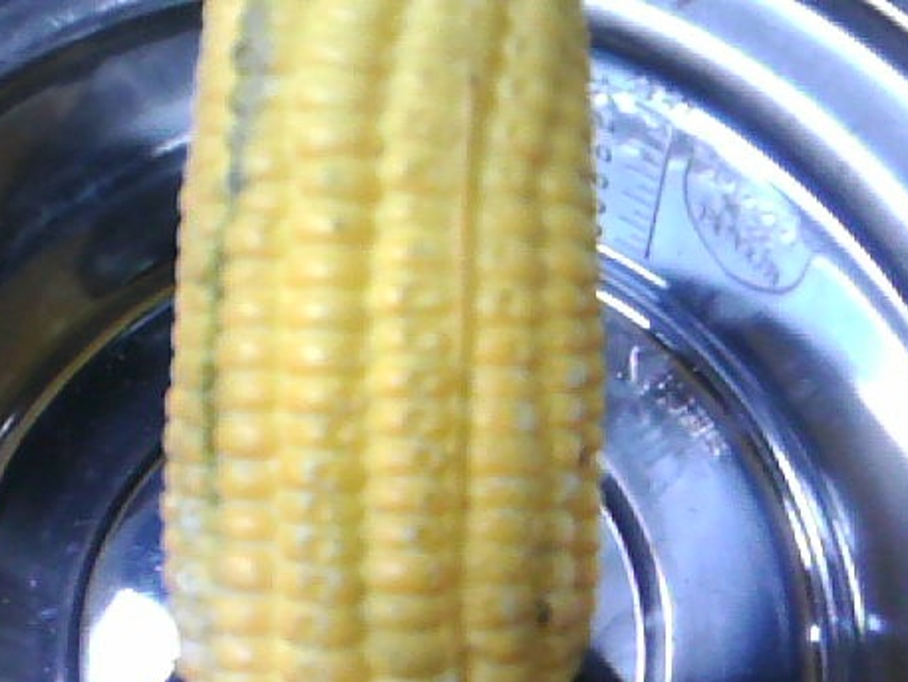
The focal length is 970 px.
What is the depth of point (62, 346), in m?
0.221
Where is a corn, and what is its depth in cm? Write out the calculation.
Position in the image: (384, 438)
Opposite edges: (167, 477), (595, 477)
Apparent size = 595 - 167 = 428 px
Actual size ~ 4.1 cm
Depth = focal length * actual size / apparent size = 970 * 4.1 / 428 = 9.3 cm
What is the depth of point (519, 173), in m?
0.090
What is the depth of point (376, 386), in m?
0.087
